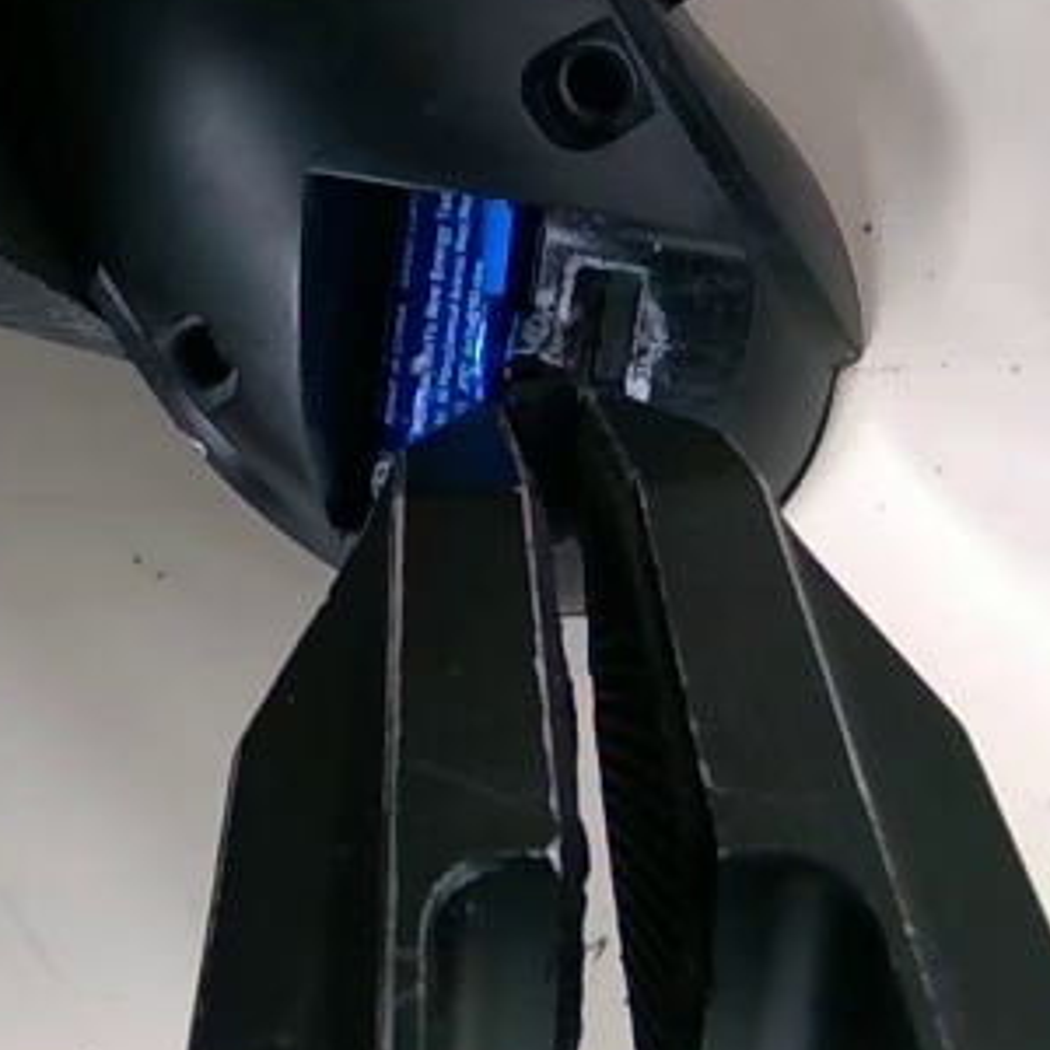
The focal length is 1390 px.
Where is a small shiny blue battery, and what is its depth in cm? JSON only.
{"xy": [460, 243], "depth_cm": 11.4}
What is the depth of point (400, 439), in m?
0.121
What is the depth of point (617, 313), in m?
0.114
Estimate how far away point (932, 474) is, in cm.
12.8
